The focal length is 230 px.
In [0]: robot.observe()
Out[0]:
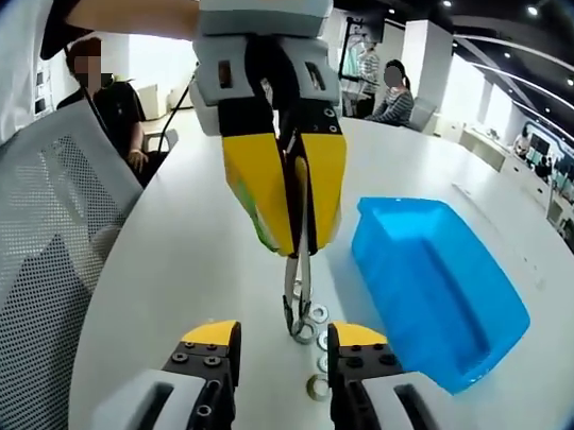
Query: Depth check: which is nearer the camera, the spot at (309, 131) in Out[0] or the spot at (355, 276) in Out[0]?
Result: The spot at (309, 131) in Out[0].
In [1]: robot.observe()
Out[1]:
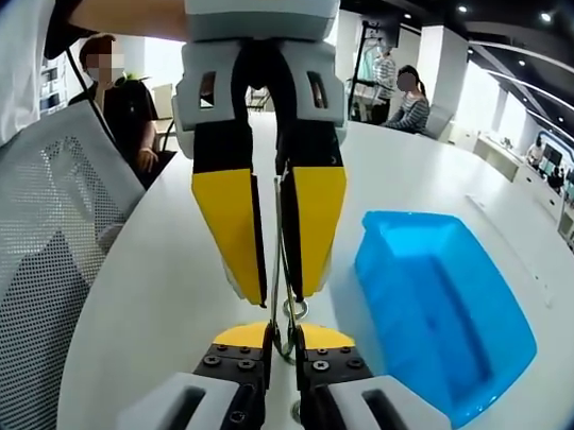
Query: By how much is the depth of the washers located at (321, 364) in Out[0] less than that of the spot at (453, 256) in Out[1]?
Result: 0.063 m.
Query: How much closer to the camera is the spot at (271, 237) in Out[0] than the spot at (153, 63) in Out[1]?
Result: 2.817 m.
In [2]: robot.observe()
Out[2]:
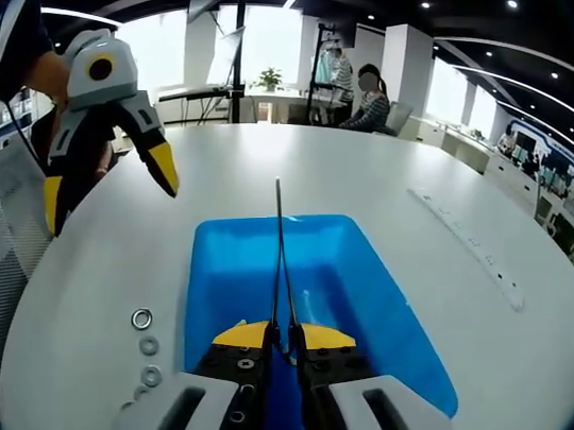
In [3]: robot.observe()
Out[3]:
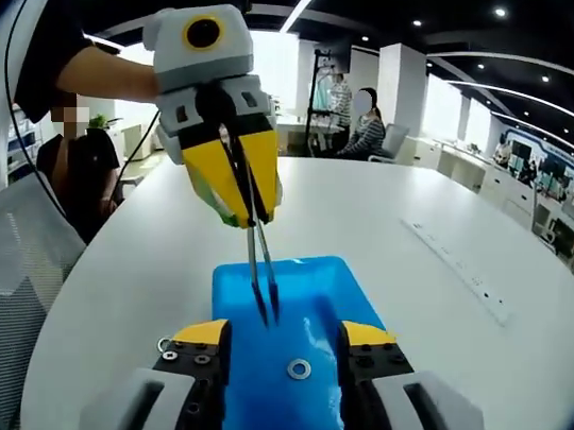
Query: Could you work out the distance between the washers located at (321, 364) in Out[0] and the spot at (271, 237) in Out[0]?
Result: Approx. 0.104 m.
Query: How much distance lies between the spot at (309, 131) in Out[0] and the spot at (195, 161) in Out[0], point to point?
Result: Approx. 0.299 m.
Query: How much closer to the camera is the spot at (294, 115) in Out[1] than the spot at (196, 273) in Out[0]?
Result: 0.086 m.
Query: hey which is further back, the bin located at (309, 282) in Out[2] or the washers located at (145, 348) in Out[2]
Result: The bin.
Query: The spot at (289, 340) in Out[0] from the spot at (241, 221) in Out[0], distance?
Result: Approx. 0.133 m.
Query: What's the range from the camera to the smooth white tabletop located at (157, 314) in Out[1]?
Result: Approx. 0.136 m.
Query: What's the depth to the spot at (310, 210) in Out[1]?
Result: Approx. 0.077 m.
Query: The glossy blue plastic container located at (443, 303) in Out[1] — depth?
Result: Approx. 0.161 m.
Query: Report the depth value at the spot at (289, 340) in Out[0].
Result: Approx. 0.136 m.
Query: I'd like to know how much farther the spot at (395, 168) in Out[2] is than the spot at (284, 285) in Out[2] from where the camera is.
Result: Approx. 0.293 m.
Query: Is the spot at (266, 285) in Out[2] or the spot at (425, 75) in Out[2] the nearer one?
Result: The spot at (266, 285) in Out[2].
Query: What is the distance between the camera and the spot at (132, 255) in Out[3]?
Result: Approx. 0.261 m.
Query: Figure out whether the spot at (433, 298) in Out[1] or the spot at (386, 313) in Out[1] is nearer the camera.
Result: The spot at (386, 313) in Out[1].
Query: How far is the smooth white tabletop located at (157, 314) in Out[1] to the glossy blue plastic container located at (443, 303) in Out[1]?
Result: Approx. 0.246 m.
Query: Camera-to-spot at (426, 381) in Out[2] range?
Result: Approx. 0.076 m.
